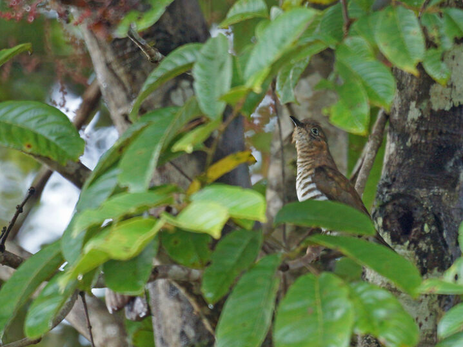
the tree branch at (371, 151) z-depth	95.3 centimeters
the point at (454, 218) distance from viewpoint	88.0 centimeters
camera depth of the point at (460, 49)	90.3 centimeters
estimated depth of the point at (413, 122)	90.1 centimeters
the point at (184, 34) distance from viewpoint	85.5 centimeters
